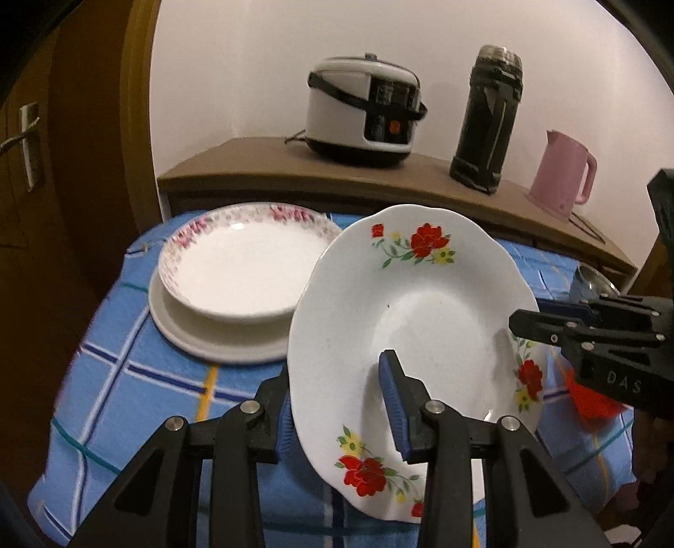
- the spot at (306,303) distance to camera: 10.6 cm.
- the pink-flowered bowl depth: 23.7 cm.
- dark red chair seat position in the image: No dark red chair seat in this image.
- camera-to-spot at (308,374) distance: 9.7 cm.
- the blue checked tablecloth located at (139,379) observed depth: 13.5 cm.
